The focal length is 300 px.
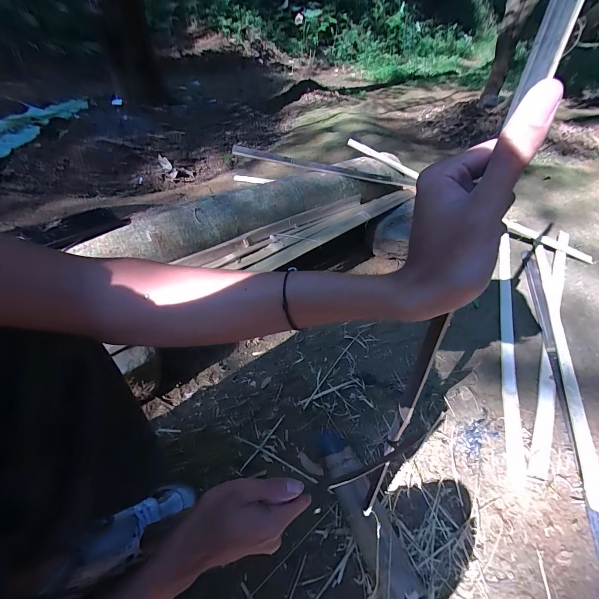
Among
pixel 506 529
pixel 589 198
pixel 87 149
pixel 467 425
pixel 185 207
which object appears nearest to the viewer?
pixel 506 529

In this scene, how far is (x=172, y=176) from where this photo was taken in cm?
158.4

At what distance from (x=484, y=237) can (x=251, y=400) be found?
0.603 metres

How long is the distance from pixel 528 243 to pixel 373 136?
1.228 m

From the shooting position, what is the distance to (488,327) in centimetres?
77.9

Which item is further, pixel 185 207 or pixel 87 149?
pixel 87 149

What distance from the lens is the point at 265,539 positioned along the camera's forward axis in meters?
0.286

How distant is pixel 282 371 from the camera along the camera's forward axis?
0.721 meters

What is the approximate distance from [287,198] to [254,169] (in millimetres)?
810

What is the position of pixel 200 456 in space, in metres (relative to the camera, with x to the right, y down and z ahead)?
(-0.191, 0.305, 0.588)

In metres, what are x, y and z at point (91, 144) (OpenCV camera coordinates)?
(-1.108, -0.825, 1.705)

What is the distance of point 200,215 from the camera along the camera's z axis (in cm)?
72.2

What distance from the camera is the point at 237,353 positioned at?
2.478 ft

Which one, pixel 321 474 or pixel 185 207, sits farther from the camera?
pixel 185 207

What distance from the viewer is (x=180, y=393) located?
0.682m

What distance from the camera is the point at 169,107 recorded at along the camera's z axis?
2.155 meters

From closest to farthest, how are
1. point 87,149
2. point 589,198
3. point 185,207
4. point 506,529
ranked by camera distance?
point 506,529
point 185,207
point 589,198
point 87,149

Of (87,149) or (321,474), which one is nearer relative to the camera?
(321,474)

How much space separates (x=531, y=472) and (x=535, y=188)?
1373mm

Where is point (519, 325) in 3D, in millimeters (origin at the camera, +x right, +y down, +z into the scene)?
(597, 72, 785)

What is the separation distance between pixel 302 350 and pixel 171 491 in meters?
0.390

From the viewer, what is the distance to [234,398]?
672 mm

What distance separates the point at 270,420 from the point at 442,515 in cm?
35.5
